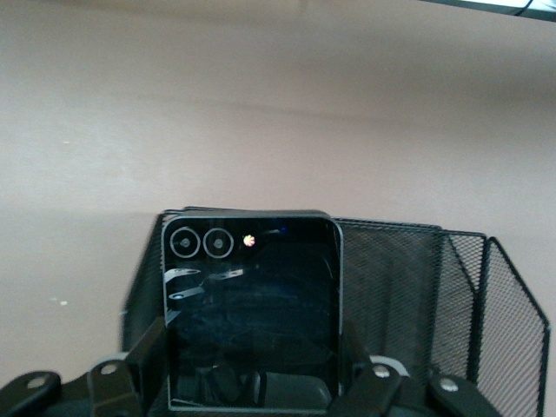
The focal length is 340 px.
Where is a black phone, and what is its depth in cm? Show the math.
Location: (252, 278)
Opposite edges: (165, 310), (340, 310)
Apparent size = 340 − 165 = 175 px
True size ≈ 7.3 cm
Distance from the camera = focal length × true size ÷ apparent size = 340 × 7.3 ÷ 175 = 14.2 cm
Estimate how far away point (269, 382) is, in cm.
14.0
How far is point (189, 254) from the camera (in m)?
0.137
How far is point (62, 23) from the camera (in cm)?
28.2
